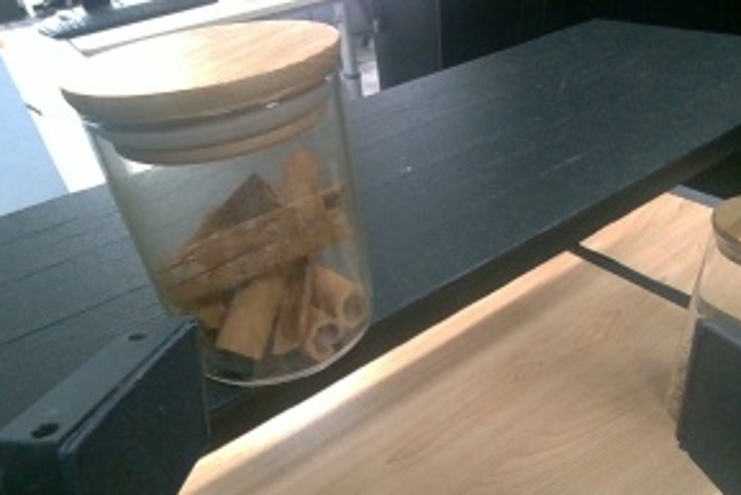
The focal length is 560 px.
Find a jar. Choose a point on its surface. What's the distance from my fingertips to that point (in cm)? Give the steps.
Where the fingertips would meet: at (441, 344), depth ≈ 11.4 cm
Jar: at (208, 103), depth ≈ 11.2 cm
Forward = object depth − fingertip depth = 11.2 − 11.4 = -0.2 cm
Right of the fingertips ≈ -4.7 cm
Down from the fingertips ≈ -4.9 cm
Total distance = √(forward² + right² + down²) = √((-0.2)² + (-4.7)² + (-4.9)²) = 6.8 cm
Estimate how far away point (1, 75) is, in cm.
128.6
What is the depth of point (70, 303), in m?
0.21
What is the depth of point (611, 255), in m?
0.57
